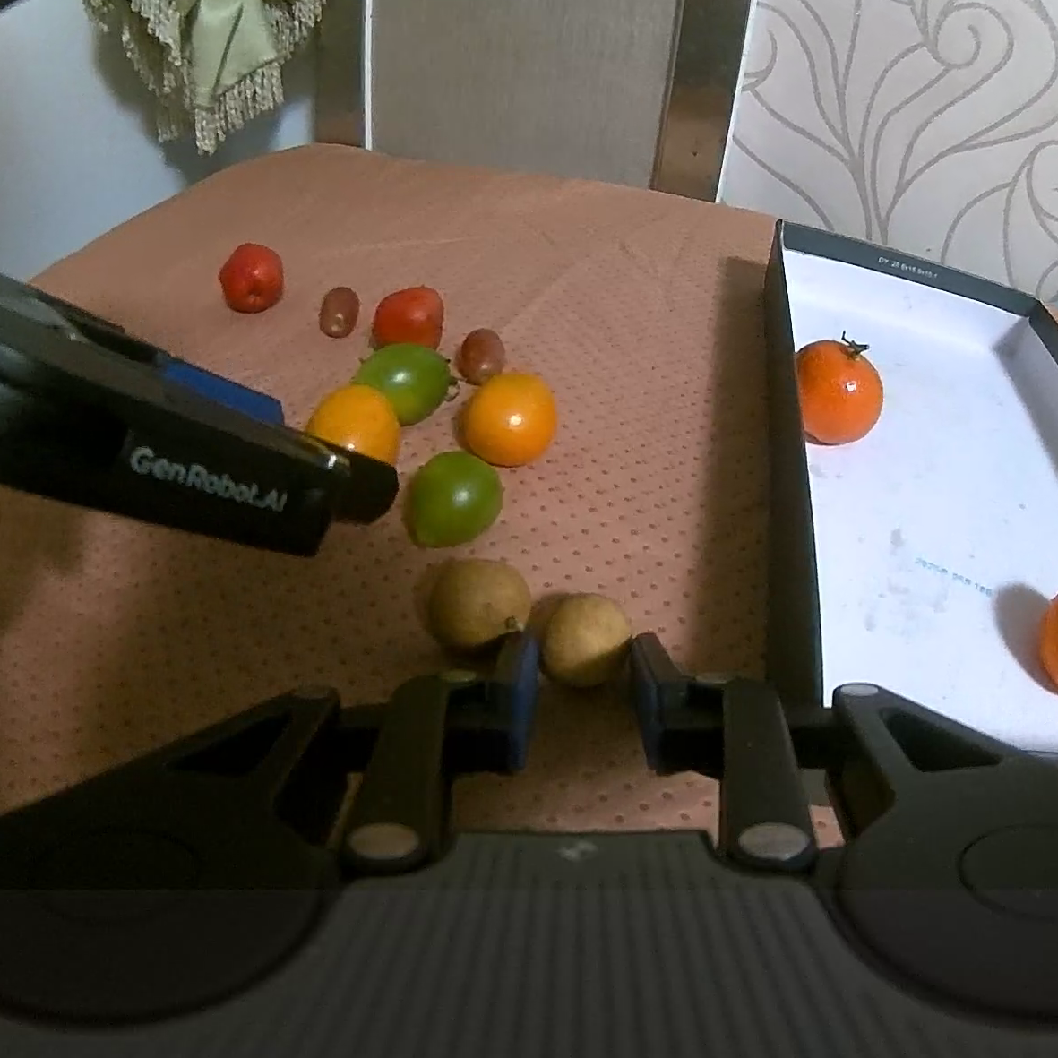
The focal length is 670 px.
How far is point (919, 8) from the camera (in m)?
0.402
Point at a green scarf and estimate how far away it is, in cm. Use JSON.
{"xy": [212, 18], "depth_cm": 38.3}
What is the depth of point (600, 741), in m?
0.153
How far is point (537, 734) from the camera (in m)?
0.152
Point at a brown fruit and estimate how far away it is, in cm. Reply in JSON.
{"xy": [583, 638], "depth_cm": 14.7}
